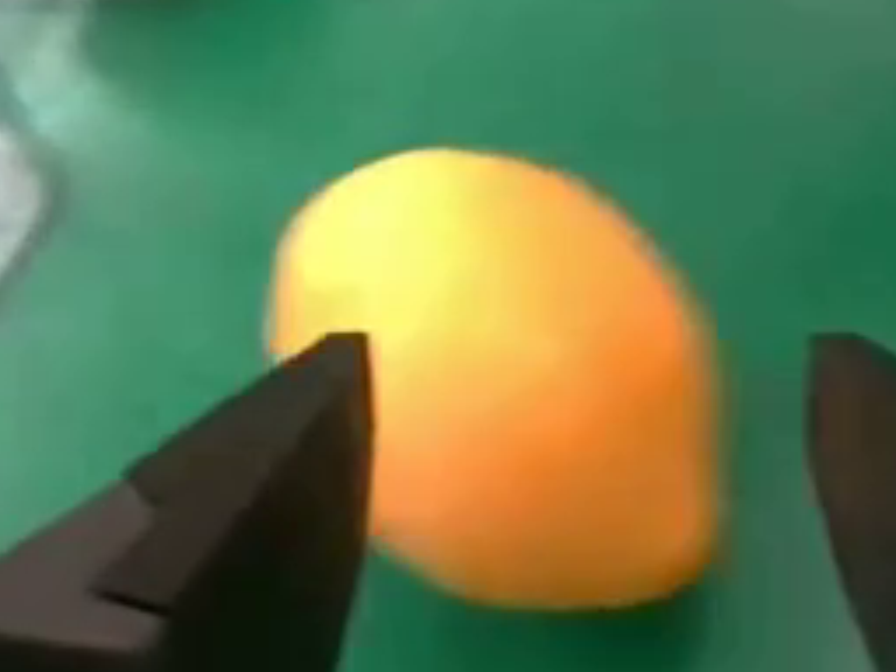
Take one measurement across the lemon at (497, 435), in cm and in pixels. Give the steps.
Physical span ~ 6.4 cm
Edge pixels: (497, 155), (497, 603)
Span in pixels = 603 - 155 = 448 px
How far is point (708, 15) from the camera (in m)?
0.25
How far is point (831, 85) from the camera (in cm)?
22.9
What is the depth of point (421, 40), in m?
0.26
